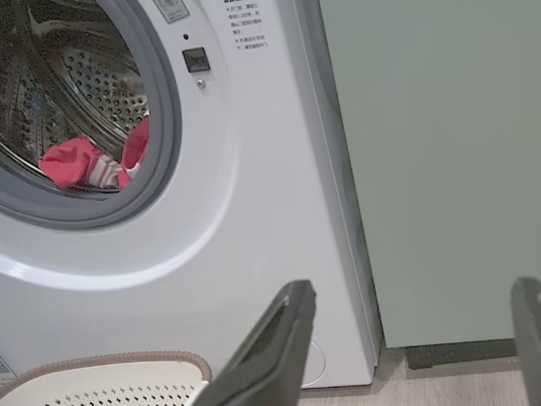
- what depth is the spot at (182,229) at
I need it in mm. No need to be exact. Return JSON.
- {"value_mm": 673}
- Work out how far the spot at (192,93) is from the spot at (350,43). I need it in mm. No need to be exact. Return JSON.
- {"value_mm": 183}
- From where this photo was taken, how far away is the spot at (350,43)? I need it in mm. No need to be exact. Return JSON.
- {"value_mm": 510}
